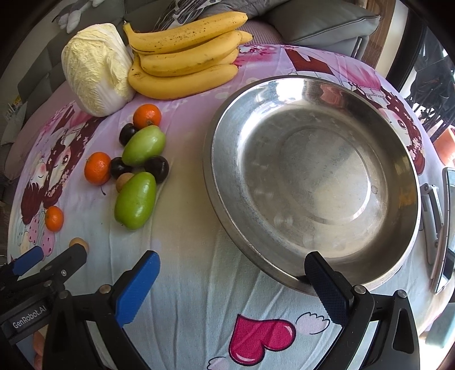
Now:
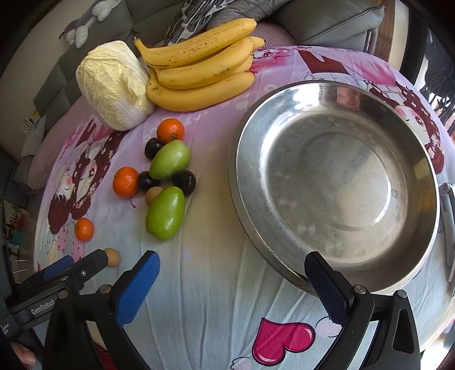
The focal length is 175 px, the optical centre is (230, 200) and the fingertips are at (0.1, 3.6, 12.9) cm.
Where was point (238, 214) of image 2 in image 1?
[212, 203]
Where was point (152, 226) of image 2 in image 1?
[121, 213]
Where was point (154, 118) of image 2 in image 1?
[132, 105]
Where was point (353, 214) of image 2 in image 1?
[332, 207]
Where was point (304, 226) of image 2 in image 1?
[281, 217]
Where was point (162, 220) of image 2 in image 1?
[132, 208]
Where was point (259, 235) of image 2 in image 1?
[235, 225]
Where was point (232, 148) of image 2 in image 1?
[209, 135]
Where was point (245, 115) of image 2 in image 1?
[224, 103]
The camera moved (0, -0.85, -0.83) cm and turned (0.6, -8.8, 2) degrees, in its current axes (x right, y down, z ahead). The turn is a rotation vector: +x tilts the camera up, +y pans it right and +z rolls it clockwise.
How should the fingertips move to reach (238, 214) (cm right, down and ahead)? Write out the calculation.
Same point in image 1: (212, 203)
Lens distortion: small
Without the rotation = (212, 203) rotated by (-0.6, 8.8, -2) degrees = (239, 205)
Disparity in y = 205 - 214 = -9 px, too small to triangulate
Estimated depth ≈ 13.1 cm
Right of the camera = (x - centre x) * depth / focal length = (238 - 230) * 13.1 / 175 = 0.6 cm
Down from the camera = (y - centre y) * depth / focal length = (214 - 200) * 13.1 / 175 = 1.0 cm
From the fingertips = (right, down, depth) - fingertips = (0.6, 1.0, 13.1) - (0.1, 3.6, 12.9) = (0.5, -2.6, 0.2) cm
Between the fingers? no
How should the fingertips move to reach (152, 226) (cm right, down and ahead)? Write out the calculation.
Same point in image 1: (121, 213)
Lens distortion: too large to triangulate
Estimated depth ≈ 15.6 cm
Right of the camera ≈ -7.5 cm
Down from the camera ≈ 2.5 cm
From the fingertips = (right, down, depth) - fingertips = (-7.5, 2.5, 15.6) - (0.1, 3.6, 12.9) = (-7.6, -1.1, 2.7) cm
Between the fingers? no
